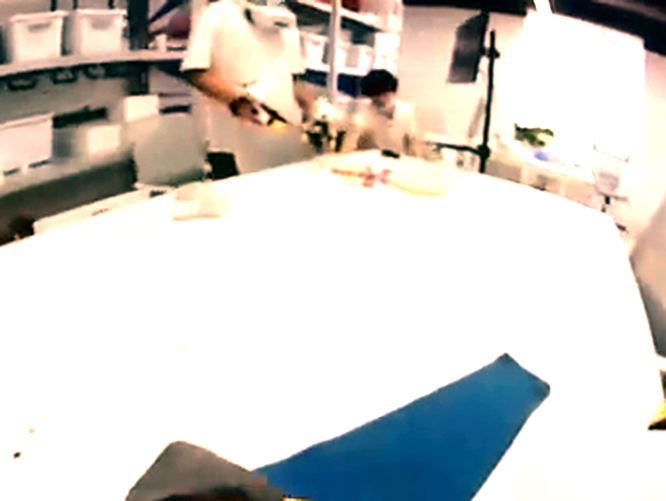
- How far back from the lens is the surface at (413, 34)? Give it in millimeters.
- About 5293 millimetres
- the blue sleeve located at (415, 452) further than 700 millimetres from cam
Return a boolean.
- False
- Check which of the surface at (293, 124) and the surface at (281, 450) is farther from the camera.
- The surface at (293, 124)
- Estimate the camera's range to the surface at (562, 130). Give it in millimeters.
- About 4745 millimetres
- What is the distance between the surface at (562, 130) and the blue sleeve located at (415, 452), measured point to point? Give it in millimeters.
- About 5608 millimetres
